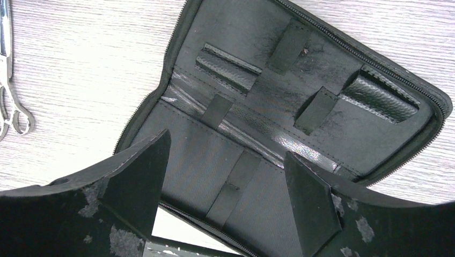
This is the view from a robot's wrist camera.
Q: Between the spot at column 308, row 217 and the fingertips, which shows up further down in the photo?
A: The spot at column 308, row 217
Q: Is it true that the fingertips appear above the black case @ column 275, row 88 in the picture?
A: No
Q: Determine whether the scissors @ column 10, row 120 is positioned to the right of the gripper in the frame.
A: No
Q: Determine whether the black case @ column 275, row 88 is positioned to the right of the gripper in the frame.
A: Yes
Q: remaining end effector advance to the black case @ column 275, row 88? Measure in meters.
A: 0.07 m
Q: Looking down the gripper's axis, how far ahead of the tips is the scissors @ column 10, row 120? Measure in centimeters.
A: 8 cm
